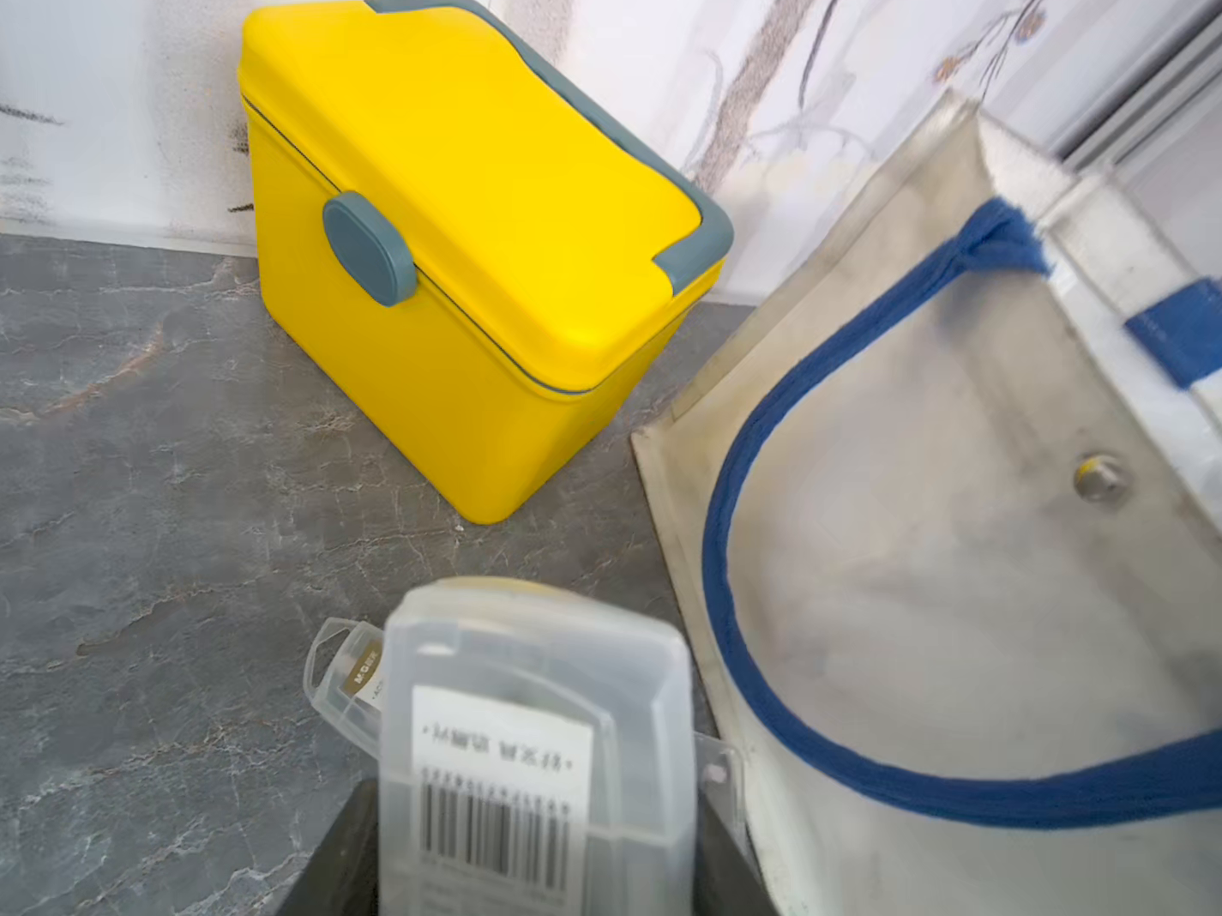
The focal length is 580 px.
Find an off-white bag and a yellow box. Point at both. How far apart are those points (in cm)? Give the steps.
Off-white bag: at (1019, 563), depth ~ 17.0 cm
Yellow box: at (492, 256), depth ~ 21.4 cm
Gap across the image ~ 18.8 cm
Depth gap = 21.4 - 17.0 = 4.4 cm
Distance = sqrt(gap across the image**2 + depth gap**2) = sqrt(18.8**2 + 4.4**2) = 19.3 cm
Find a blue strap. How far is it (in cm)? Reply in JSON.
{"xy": [1207, 777], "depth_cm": 13.1}
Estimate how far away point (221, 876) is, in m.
0.219
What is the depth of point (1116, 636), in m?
0.149
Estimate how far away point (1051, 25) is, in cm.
44.3
